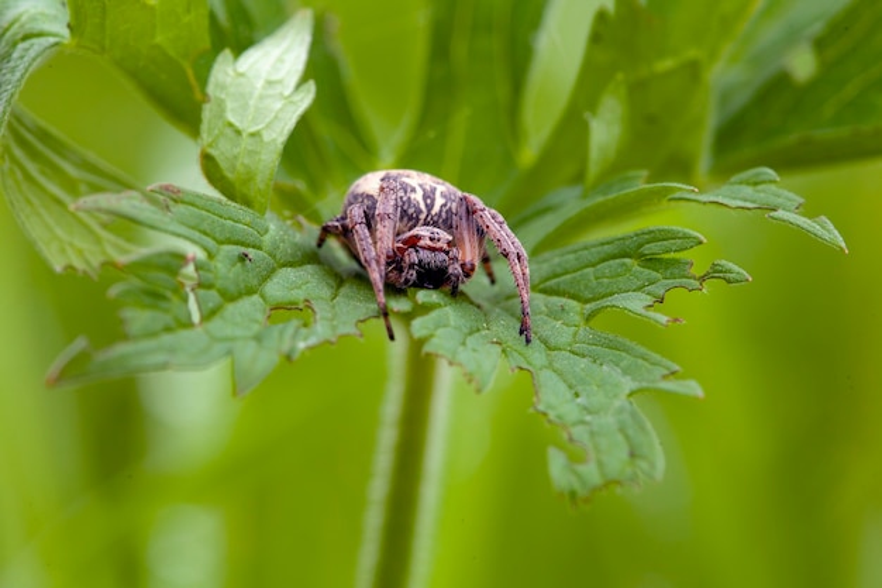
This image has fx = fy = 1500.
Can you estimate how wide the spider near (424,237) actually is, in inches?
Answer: roughly 0.5 in
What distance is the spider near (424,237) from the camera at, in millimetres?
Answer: roughly 105 mm
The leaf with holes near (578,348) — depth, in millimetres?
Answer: roughly 93 mm
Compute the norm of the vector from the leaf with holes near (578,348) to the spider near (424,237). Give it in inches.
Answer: roughly 0.7 in
